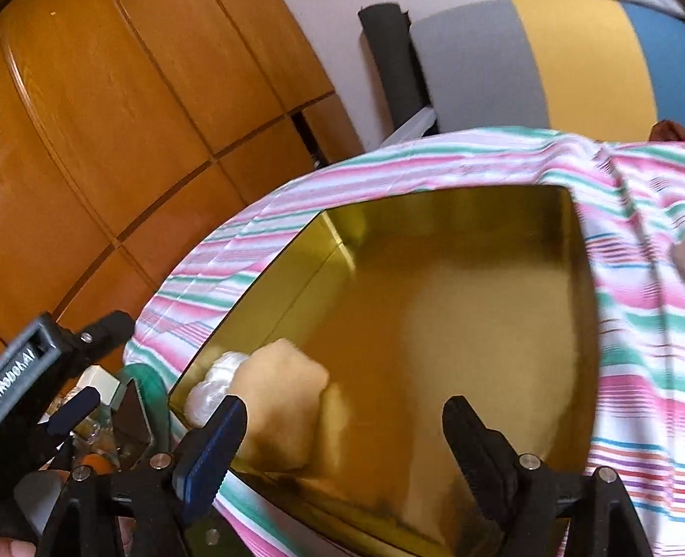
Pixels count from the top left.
Of the spot at pixel (358,233) and the spot at pixel (245,392), which is a longer way from the camera? Answer in a sentence. Answer: Measured from the camera, the farther of the spot at pixel (358,233) and the spot at pixel (245,392) is the spot at pixel (358,233).
Kindly provide the distance between the spot at pixel (245,392) and the spot at pixel (524,175). Measure in meters. Answer in a sentence. Answer: The distance from the spot at pixel (245,392) to the spot at pixel (524,175) is 0.380m.
I want to know how far the spot at pixel (393,250) is from the camera. Measure in meters. Answer in a sentence. Answer: By my estimate, the spot at pixel (393,250) is 0.318m from the camera.
depth of the spot at pixel (410,404)
Measure in meters. Tell me briefly. Answer: The depth of the spot at pixel (410,404) is 0.176m.
How far is the spot at pixel (354,395) from me, looking through this camera, in meters? Answer in a sentence. Answer: The spot at pixel (354,395) has a depth from the camera of 0.199m.
Estimate the distance between the camera and the spot at pixel (166,218). Measure in meters. Answer in a sentence. Answer: Relative to the camera, the spot at pixel (166,218) sits at a depth of 0.712m.
Tell me the distance from the camera to the spot at pixel (524,175). Measure in meters. Use a full sentence. Answer: The distance from the camera to the spot at pixel (524,175) comes out to 0.316m.
